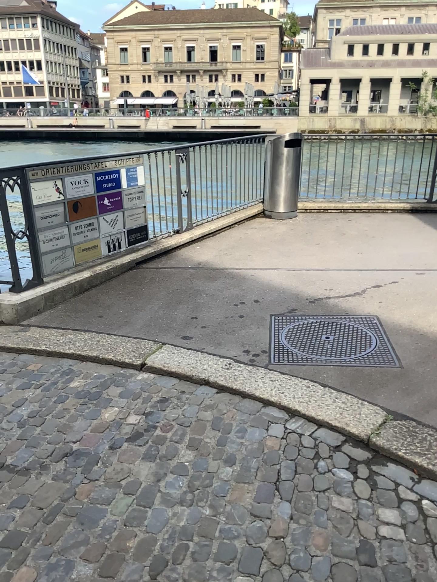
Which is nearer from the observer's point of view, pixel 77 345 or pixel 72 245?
pixel 77 345

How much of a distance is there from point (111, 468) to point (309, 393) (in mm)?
1183

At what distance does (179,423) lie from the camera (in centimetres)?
261

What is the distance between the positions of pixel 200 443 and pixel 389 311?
205 centimetres

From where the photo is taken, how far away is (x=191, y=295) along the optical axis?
14.0 feet

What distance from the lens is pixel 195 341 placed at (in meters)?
3.49

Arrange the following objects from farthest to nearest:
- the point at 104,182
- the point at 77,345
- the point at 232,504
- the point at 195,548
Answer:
1. the point at 104,182
2. the point at 77,345
3. the point at 232,504
4. the point at 195,548

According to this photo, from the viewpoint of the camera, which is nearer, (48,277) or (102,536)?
(102,536)

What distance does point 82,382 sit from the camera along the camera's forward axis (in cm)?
308

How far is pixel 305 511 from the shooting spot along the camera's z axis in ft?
6.50

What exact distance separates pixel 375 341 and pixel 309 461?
135 cm

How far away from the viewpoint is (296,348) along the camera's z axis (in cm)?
333

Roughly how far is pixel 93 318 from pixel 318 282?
2015 mm

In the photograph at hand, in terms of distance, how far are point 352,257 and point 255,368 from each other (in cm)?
222

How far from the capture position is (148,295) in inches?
169

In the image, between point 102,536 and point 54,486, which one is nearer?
point 102,536

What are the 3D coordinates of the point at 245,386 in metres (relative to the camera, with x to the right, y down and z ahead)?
(0.17, 0.62, 2.92)

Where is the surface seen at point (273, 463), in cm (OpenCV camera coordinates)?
(26, 84, 227)

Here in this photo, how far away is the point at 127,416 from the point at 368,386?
140cm

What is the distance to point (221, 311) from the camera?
394 centimetres

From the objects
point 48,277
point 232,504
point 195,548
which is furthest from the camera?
point 48,277

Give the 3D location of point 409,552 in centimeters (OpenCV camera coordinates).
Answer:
(71, 99, 179)

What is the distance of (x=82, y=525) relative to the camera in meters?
1.93
